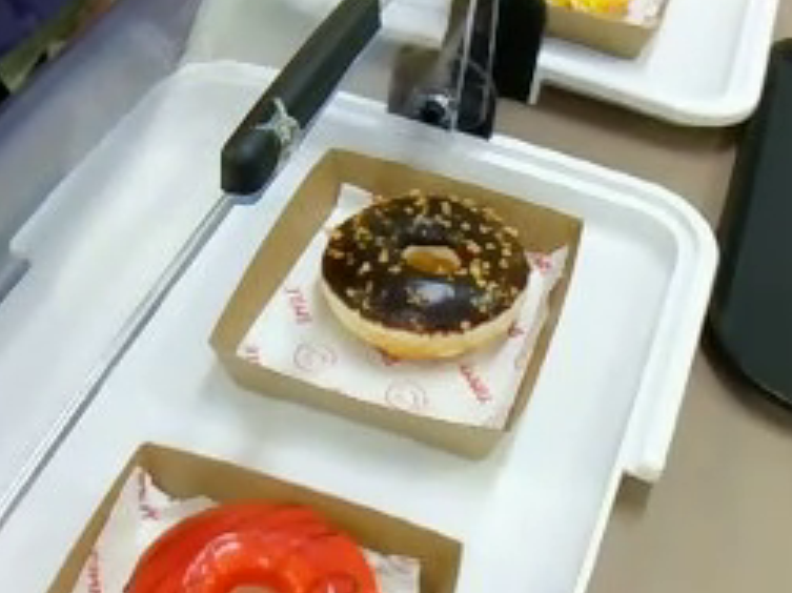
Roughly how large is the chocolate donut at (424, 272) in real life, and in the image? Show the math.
Physical span ≈ 9.0 cm
Opposite edges: (323, 275), (528, 275)
Span in pixels = 528 - 323 = 205 px
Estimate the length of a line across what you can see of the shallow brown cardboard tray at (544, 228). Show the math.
Physical span ≈ 13.7 cm
Opposite edges: (257, 254), (546, 344)
Span in pixels = √((546 - 257)² + (344 - 254)²) = 303 px
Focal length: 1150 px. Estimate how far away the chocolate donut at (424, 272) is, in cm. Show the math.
Depth = focal length × physical span / span in pixels = 1150 × 9.0 / 205 = 50.5 cm
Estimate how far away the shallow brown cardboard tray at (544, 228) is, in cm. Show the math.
Depth = focal length × physical span / span in pixels = 1150 × 13.7 / 303 = 52.0 cm
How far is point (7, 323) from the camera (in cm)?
26.9
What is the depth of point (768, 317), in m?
0.542
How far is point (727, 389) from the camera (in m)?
0.512
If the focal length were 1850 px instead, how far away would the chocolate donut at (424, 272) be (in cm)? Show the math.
Depth = focal length × physical span / span in pixels = 1850 × 9.0 / 205 = 81.2 cm
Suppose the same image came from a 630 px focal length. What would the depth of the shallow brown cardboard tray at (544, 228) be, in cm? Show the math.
Depth = focal length × physical span / span in pixels = 630 × 13.7 / 303 = 28.5 cm
